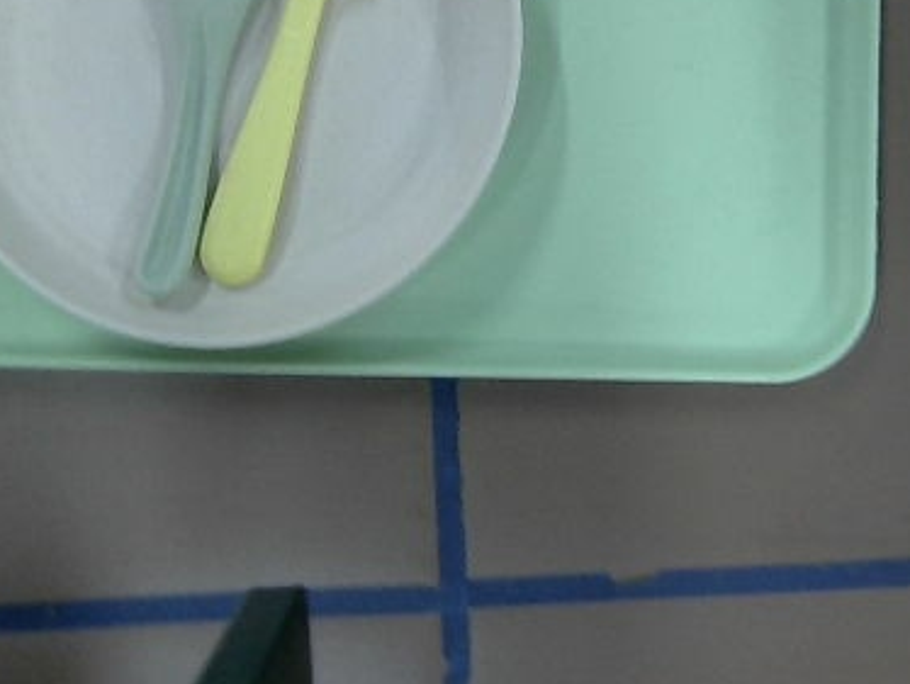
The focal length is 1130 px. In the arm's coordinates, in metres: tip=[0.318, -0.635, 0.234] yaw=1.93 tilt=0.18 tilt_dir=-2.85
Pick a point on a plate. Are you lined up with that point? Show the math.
Plate: pixel (40, 86)
Going straight down, the gripper lands at: (597, 418)
Offset right in the image ≈ -0.187 m
Offset up in the image ≈ 0.118 m
Image right, in the arm's axes = (cos(yaw), sin(yaw)) = (cos(1.93), sin(1.93)) = (-0.352, 0.936)
Image up, in the arm's axes = (-sin(yaw), cos(yaw)) = (-0.936, -0.352)
Move = offset right * image right + offset up * image up = -0.187 * (-0.352, 0.936) + 0.118 * (-0.936, -0.352) = (-0.045, -0.217) m
Goal = tip + move = (0.318, -0.635) + (-0.045, -0.217) = (0.273, -0.852) m
Length of the move = sqrt((-0.045)^2 + (-0.217)^2) = 0.222 m
Lined up (within 0.02 m)? 0.222 >= 0.02, so no
